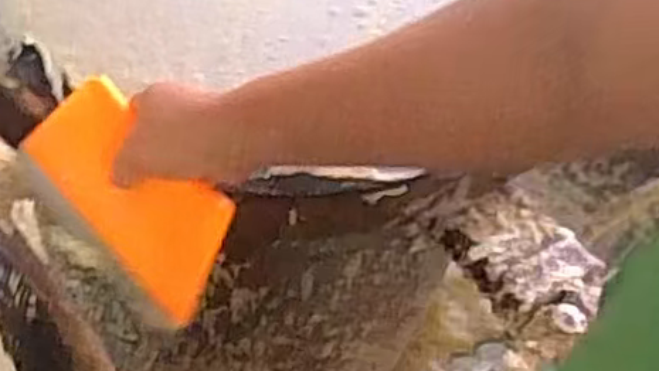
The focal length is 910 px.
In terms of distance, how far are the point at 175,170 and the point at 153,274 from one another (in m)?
0.110

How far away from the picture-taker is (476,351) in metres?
1.508

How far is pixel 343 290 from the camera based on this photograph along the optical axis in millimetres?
990

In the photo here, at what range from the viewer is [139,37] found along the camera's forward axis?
804mm

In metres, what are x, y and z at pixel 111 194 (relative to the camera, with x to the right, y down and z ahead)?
(-0.159, 0.006, 0.654)

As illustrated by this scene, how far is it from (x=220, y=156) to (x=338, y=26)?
319 mm

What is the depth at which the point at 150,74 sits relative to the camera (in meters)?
0.786

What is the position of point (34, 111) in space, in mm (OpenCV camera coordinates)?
(-251, -65, 753)

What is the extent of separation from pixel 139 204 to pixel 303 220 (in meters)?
0.154

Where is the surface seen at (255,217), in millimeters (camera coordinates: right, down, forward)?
(-61, 26, 752)

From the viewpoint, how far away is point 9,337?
0.641 m

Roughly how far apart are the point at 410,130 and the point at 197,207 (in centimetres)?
19.5

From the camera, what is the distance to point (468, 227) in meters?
0.839

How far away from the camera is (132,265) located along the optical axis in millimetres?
661

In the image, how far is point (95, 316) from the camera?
1.111m

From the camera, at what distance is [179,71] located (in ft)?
2.579
